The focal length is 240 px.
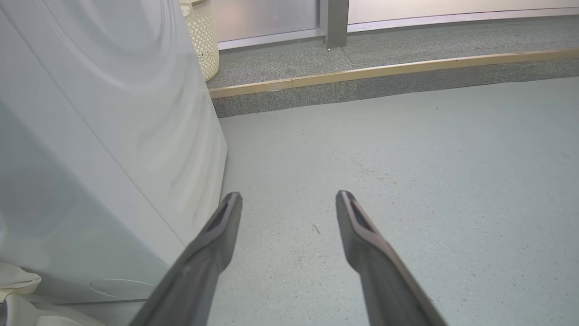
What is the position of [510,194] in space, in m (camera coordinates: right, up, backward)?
(0.550, -0.079, -0.580)

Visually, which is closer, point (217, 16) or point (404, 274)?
point (404, 274)

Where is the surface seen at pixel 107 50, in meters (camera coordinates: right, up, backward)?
(-0.213, 0.131, -0.271)

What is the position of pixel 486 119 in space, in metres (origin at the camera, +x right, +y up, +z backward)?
(0.668, 0.146, -0.796)

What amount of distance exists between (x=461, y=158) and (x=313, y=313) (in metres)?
0.591

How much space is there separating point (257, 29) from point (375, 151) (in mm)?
767

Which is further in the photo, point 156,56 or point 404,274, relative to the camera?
point 156,56

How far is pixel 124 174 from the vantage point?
28.4 cm

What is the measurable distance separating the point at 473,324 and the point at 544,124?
29.16 inches

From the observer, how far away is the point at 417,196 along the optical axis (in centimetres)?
60.7

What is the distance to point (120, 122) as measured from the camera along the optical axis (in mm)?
285

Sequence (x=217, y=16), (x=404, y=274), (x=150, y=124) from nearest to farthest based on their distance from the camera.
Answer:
1. (x=404, y=274)
2. (x=150, y=124)
3. (x=217, y=16)

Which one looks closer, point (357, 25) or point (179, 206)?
point (179, 206)

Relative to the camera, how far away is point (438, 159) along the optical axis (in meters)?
0.691

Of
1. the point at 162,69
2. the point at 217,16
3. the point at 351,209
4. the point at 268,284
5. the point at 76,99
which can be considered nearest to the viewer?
the point at 351,209

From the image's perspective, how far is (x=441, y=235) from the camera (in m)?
0.526

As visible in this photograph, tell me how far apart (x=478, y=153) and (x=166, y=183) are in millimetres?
813

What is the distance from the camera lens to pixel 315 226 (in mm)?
571

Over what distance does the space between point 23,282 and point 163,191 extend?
0.247 m

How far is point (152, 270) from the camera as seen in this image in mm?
346

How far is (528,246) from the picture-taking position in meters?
0.485

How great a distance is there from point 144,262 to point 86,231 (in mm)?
91

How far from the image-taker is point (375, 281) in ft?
0.239
